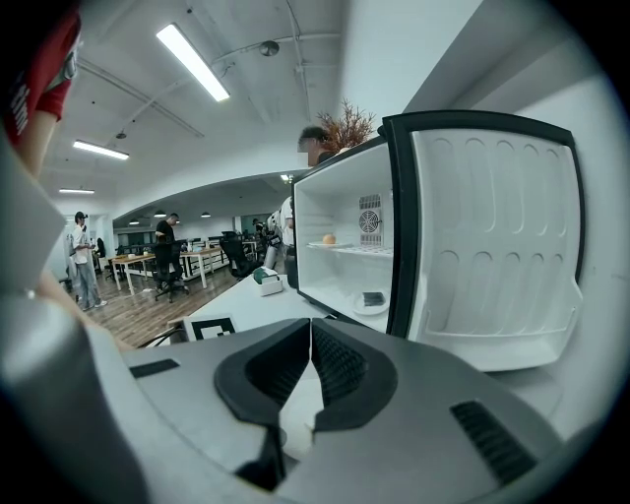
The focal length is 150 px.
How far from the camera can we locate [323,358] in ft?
0.283

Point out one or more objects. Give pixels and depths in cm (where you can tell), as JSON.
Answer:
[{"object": "fridge door", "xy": [492, 257]}, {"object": "orange food", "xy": [328, 240], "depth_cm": 50.3}]

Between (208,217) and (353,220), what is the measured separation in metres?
5.220

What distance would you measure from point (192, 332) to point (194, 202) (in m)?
5.808

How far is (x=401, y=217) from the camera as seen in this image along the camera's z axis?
0.215 m

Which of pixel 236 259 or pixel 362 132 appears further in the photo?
pixel 236 259

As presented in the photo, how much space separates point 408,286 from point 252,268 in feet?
9.177

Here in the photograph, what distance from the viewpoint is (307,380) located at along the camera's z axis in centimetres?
23.6

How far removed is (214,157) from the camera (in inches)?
97.76

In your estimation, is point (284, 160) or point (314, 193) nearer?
point (314, 193)

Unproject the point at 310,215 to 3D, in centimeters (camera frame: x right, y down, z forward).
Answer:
(-1.5, -13.4, 58.8)

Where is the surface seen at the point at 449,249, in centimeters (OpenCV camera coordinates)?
(20.8, 0.2, 18.3)

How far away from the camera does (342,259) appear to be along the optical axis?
669 mm

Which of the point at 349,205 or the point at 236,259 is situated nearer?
the point at 349,205

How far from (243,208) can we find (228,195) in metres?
0.642

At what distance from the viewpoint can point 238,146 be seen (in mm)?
2448

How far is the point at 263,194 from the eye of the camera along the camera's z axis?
4.116 meters

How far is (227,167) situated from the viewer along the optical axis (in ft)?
8.257
